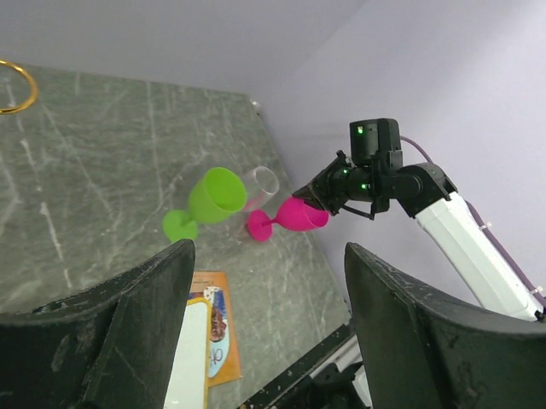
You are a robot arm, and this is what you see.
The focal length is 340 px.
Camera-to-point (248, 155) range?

88.8 cm

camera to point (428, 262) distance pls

76.6 cm

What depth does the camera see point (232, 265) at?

70.0 cm

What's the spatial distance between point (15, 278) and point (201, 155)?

43.3 cm

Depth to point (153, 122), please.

72.6 cm

